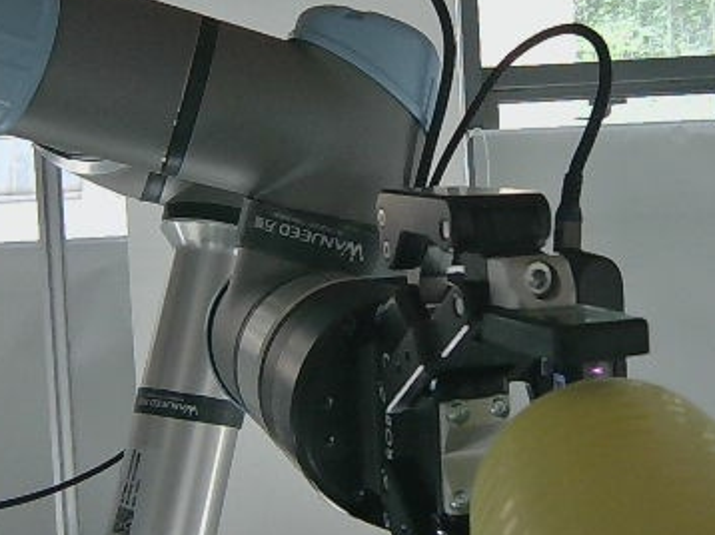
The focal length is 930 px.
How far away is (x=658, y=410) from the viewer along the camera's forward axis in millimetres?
163

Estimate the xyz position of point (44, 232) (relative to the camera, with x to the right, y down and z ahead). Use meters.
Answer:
(-0.460, -0.053, 1.406)

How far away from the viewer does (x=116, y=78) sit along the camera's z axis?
1.266ft

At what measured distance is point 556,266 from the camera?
8.46 inches

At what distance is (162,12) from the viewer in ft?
1.322

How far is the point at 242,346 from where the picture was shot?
0.373m

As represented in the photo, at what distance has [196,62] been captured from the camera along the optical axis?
39.9 centimetres

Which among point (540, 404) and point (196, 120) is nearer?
point (540, 404)

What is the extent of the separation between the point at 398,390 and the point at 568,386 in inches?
2.86

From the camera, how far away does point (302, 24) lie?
44.1 centimetres

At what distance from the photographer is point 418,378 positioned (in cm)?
24.2

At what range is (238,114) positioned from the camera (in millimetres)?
406

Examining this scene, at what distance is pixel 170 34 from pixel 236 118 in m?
0.045

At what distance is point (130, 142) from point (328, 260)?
99mm

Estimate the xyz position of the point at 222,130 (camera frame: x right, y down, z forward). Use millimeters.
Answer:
(-59, -60, 406)

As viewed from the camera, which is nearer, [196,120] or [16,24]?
[16,24]

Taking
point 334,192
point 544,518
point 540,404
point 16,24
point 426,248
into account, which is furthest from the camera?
point 334,192

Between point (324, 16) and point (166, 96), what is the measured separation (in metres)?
0.090

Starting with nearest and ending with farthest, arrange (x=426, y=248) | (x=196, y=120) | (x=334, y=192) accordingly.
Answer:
1. (x=426, y=248)
2. (x=196, y=120)
3. (x=334, y=192)

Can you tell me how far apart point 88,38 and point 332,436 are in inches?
7.77

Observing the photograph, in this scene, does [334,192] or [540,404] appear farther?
[334,192]

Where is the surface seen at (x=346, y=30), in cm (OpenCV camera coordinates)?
(-0.5, -11.1, 43.2)
